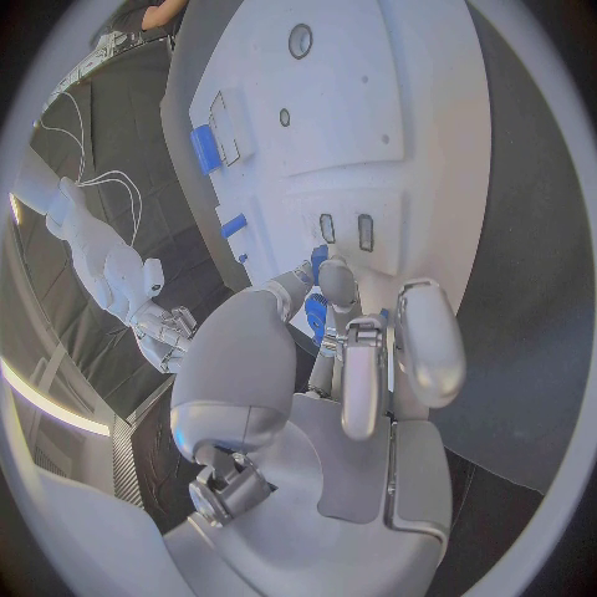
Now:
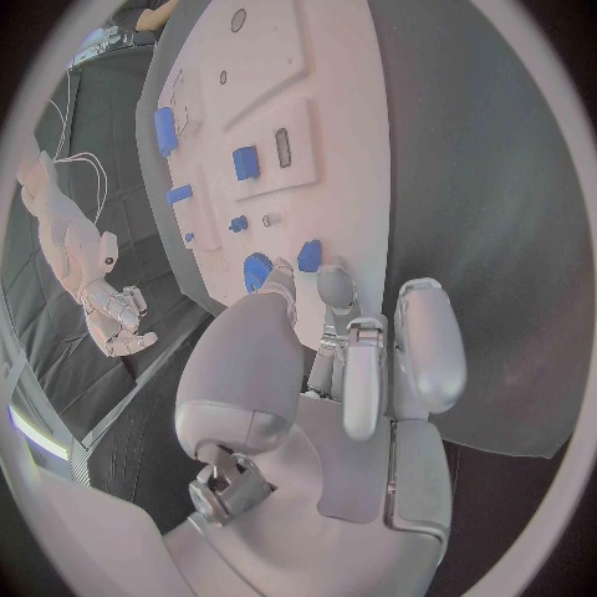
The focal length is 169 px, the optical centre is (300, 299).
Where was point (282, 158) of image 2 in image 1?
[363, 241]
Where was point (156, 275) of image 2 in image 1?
[196, 264]
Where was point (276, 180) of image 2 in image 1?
[353, 255]
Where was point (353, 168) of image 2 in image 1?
[433, 274]
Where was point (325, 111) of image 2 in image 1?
[416, 212]
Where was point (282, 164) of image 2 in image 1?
[363, 246]
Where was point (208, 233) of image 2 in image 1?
[266, 263]
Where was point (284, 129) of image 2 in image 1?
[369, 217]
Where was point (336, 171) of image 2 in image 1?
[416, 269]
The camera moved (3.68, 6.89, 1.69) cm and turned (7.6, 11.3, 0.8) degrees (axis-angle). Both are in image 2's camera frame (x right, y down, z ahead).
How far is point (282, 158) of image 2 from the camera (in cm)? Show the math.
Same point in image 1: (363, 241)
Lens distortion: too large to triangulate
Depth by eye ≈ 11.4 cm
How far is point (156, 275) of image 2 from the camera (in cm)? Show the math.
Same point in image 1: (196, 264)
Lens distortion: too large to triangulate
Depth by eye ≈ 85.7 cm
